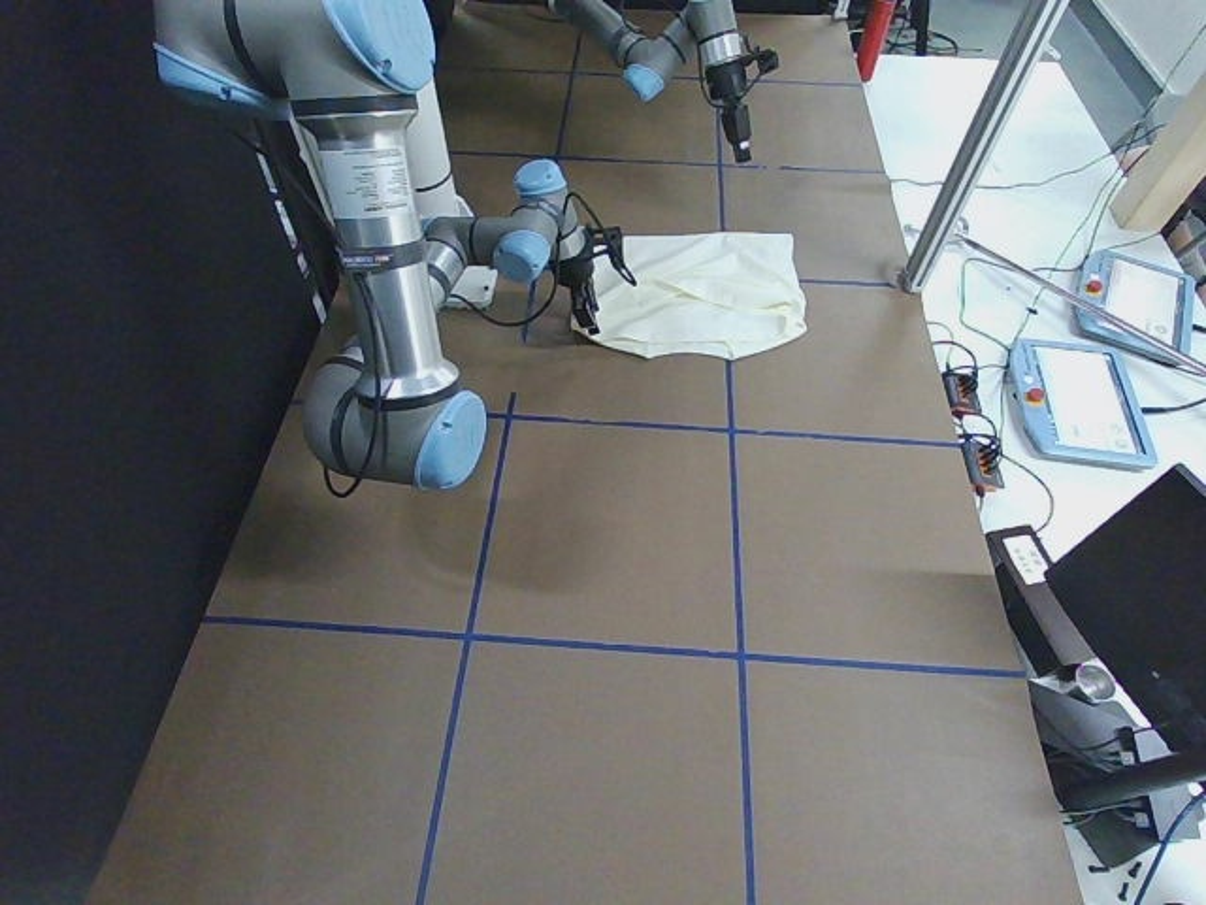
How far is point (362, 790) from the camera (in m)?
0.906
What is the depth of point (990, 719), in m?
0.955
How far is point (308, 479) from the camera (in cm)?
117.6
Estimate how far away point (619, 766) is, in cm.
92.2
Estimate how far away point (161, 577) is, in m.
0.993
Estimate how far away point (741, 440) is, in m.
1.225
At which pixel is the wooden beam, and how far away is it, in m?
(1159, 178), 1.613 m
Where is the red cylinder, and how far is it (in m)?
(875, 31), 2.014 m
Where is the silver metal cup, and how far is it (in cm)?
(1095, 683), 106.4 cm
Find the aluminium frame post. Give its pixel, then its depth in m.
(1035, 32), 1.014 m
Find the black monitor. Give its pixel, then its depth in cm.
(1137, 581), 86.4 cm
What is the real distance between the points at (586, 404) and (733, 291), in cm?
39.9
